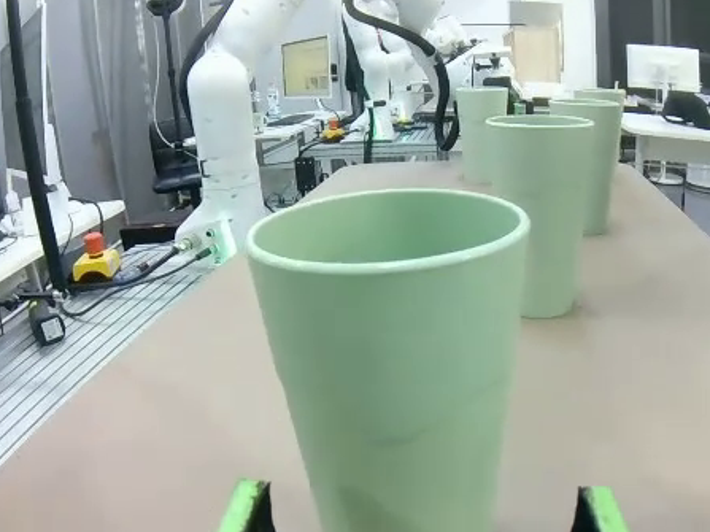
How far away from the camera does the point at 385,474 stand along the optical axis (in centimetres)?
16.3

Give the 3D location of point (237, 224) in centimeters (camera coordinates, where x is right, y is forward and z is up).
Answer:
(-22.4, 106.7, 8.1)

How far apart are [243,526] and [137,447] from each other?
0.274 m

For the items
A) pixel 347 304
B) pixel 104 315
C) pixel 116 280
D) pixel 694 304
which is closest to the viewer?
pixel 347 304

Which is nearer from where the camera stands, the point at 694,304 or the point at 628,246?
the point at 694,304

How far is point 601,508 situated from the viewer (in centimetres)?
10.7

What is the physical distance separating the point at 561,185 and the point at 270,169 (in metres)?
2.701

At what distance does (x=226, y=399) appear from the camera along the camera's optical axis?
1.276 ft

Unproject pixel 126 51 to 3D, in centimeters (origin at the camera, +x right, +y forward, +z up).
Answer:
(-205.1, 459.0, 195.9)

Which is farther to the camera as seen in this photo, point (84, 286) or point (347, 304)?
point (84, 286)

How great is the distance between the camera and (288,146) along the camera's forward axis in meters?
2.959

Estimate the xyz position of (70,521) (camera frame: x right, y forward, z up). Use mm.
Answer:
(-168, 277, -143)

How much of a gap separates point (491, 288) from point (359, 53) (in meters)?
2.686

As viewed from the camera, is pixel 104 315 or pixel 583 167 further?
pixel 104 315

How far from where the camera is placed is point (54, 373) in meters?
0.748

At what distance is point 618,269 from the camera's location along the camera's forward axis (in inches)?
21.49

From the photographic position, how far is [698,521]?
0.745ft

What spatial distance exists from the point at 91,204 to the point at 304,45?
9.334 ft

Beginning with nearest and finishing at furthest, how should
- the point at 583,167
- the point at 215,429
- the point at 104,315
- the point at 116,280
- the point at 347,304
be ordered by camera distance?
1. the point at 347,304
2. the point at 215,429
3. the point at 583,167
4. the point at 104,315
5. the point at 116,280

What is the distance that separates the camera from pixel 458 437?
161mm

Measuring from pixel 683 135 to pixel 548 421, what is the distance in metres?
1.717

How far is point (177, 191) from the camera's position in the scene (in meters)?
3.496

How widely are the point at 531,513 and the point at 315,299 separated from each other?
0.188m
